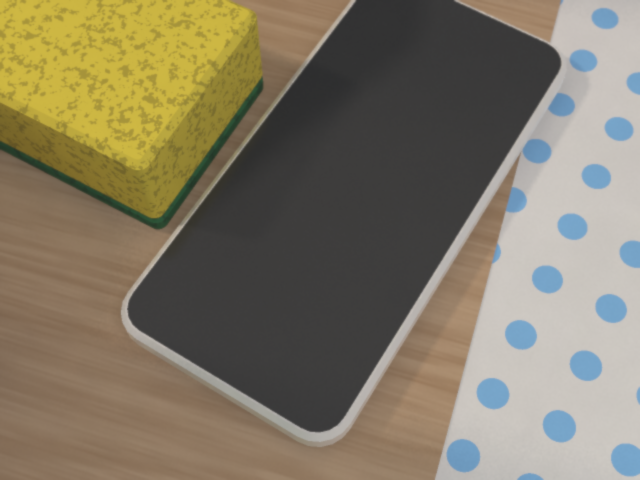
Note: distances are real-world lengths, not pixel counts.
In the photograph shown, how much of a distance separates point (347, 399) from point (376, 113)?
0.297 feet

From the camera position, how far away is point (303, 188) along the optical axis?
0.958ft

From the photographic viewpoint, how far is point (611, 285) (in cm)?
28.7

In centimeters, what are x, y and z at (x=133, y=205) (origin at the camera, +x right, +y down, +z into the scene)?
(-5.3, -1.0, 28.7)

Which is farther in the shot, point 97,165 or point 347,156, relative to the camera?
point 347,156

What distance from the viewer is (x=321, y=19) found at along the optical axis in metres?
0.330

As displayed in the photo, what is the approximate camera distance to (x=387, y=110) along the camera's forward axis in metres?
0.304

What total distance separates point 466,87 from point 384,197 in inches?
1.84

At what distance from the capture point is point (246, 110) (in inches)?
12.26

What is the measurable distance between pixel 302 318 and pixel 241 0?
120 mm

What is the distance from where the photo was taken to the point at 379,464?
0.263 m

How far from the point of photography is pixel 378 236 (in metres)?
0.285

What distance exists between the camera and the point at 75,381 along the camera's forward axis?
27.4 centimetres

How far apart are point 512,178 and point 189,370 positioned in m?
0.113

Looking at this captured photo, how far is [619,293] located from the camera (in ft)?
0.936

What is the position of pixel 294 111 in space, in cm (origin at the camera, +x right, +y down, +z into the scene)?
(-0.8, -3.9, 30.4)

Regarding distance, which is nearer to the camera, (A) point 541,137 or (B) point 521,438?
(B) point 521,438

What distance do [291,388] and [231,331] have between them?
0.076ft

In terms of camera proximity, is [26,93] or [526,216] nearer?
[26,93]

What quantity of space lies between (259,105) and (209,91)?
0.124 feet

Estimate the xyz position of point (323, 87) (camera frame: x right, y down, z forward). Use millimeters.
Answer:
(1, -47, 308)
